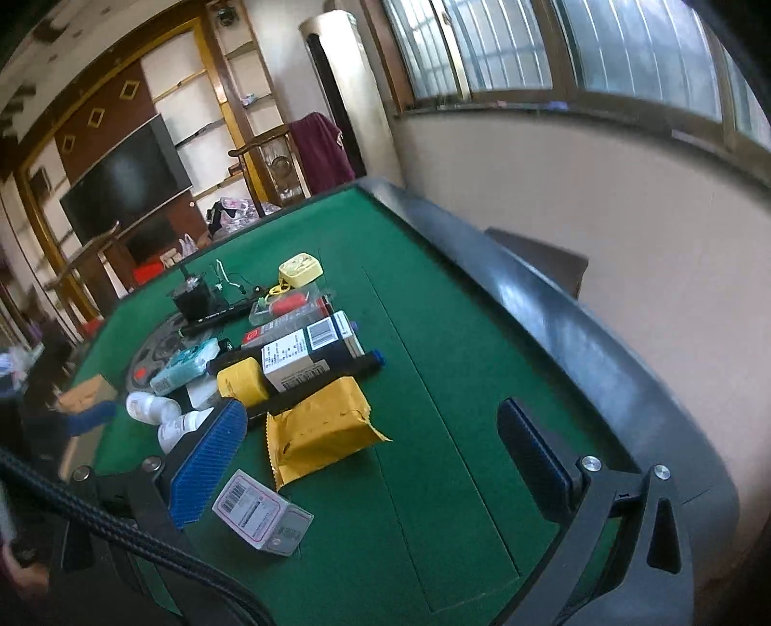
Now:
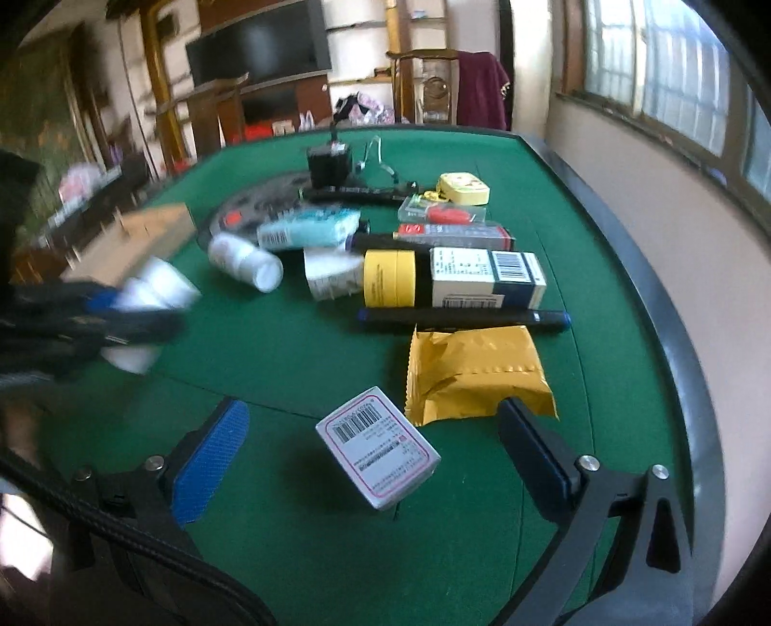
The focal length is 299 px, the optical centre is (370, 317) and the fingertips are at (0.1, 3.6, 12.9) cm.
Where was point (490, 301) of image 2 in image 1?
[317, 368]
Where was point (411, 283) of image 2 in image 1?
[254, 384]
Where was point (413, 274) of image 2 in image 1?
[252, 376]
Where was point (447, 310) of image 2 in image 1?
[288, 391]
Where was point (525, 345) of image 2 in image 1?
[341, 393]
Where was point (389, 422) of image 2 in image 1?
[251, 490]
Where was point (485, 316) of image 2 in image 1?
[316, 382]
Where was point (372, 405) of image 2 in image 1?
[239, 482]
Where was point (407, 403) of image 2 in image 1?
[274, 473]
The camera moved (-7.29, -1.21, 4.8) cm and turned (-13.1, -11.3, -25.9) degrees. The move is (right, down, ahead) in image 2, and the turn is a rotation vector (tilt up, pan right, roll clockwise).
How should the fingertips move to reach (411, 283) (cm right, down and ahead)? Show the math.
In image 1: (254, 384)
Lens distortion: too large to triangulate
Depth ≈ 17.5 cm
Right of the camera = (x - centre x) * depth / focal length = (411 - 370) * 17.5 / 299 = 2.4 cm
Down from the camera = (y - centre y) * depth / focal length = (283 - 317) * 17.5 / 299 = -2.0 cm
From the fingertips = (right, down, depth) - fingertips = (2.4, -2.0, 17.5) - (0.1, 3.6, 12.9) = (2.3, -5.6, 4.6) cm
Would closing now pinch that exact spot? no
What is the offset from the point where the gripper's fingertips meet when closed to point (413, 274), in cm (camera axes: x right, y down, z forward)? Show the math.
In image 1: (252, 376)
Lens distortion: too large to triangulate
Depth ≈ 17.6 cm
Right of the camera = (x - centre x) * depth / focal length = (413 - 370) * 17.6 / 299 = 2.5 cm
Down from the camera = (y - centre y) * depth / focal length = (274 - 317) * 17.6 / 299 = -2.5 cm
From the fingertips = (right, down, depth) - fingertips = (2.5, -2.5, 17.6) - (0.1, 3.6, 12.9) = (2.4, -6.1, 4.7) cm
Would closing now pinch that exact spot? no
